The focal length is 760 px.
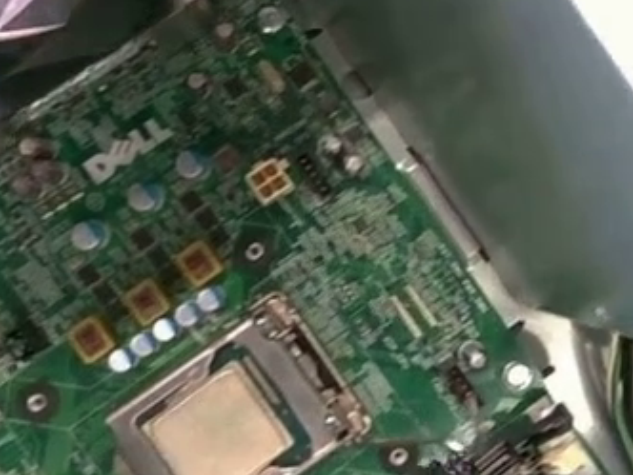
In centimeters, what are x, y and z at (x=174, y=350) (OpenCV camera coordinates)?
(-4.1, 3.3, 23.0)

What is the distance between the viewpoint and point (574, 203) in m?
0.135

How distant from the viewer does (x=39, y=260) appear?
0.756 ft

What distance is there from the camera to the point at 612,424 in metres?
0.238

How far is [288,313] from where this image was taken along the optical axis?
227 millimetres

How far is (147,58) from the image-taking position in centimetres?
23.2

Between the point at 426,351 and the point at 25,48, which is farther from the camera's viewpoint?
the point at 426,351

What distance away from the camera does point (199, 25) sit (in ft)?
0.719

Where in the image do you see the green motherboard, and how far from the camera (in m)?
[75, 241], 0.222 m

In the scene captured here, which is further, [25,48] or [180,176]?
[180,176]

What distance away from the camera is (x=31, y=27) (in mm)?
170

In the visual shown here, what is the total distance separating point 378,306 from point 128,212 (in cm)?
8.0

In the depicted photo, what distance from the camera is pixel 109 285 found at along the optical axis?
0.231 metres

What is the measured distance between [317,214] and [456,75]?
0.089m

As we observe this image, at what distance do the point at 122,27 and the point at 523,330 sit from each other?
0.498 ft

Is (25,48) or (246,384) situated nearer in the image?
(25,48)

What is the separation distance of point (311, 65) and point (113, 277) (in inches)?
3.42

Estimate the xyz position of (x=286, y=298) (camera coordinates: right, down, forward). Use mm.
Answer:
(-8, 18, 229)
